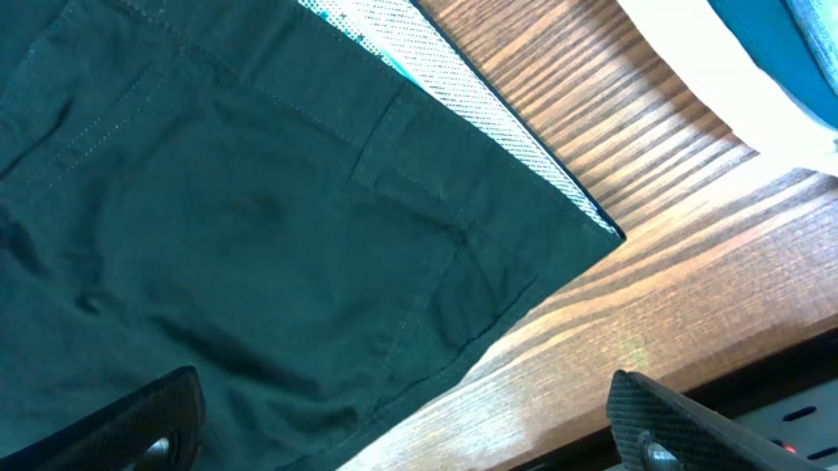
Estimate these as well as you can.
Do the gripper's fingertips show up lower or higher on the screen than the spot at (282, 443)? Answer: Higher.
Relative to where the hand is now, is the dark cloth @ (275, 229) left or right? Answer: Left.
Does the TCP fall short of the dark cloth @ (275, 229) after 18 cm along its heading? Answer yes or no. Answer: No.
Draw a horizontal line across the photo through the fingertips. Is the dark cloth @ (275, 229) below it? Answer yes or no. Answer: No.
